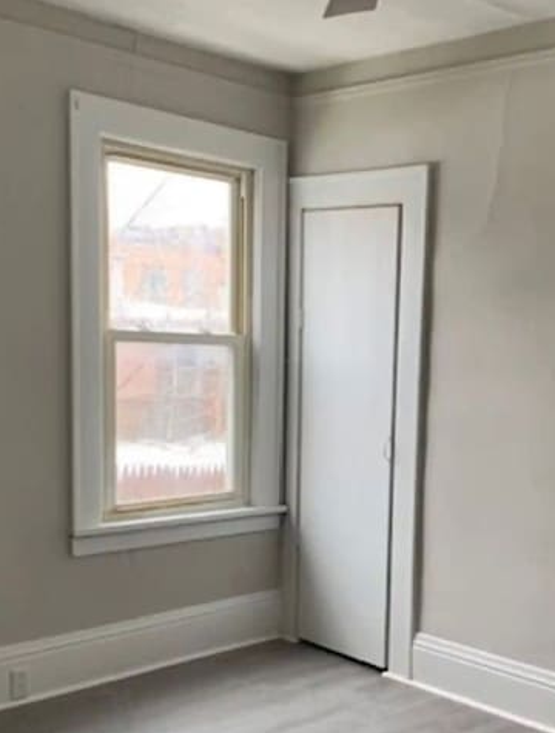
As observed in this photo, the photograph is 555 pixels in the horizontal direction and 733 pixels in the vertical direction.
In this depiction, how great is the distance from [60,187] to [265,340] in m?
1.18

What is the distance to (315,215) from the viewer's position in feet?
15.0

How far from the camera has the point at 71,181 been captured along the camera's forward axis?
394cm

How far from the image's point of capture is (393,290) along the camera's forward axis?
4.18 metres

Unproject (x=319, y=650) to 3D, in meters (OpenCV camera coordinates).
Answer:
(0.19, 1.32, 4.50)

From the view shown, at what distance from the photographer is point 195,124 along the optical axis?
4.33m

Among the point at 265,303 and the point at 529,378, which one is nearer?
the point at 529,378

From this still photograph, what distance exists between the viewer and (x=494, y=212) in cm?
383

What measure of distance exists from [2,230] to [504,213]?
6.15 ft

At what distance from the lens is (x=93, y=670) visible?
4.05 meters

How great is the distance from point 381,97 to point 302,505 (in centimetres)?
186

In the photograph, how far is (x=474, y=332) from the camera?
3.89 metres

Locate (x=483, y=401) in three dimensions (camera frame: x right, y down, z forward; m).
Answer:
(0.81, 0.14, 3.85)

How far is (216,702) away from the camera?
3843mm

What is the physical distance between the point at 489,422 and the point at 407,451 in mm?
433

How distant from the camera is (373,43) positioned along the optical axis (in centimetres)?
411

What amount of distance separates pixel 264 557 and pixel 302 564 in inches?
7.4

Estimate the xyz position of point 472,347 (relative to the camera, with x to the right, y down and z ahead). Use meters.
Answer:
(0.77, -0.07, 3.89)

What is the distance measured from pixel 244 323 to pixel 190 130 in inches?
34.5

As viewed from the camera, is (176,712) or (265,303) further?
(265,303)

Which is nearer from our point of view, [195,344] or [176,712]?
[176,712]
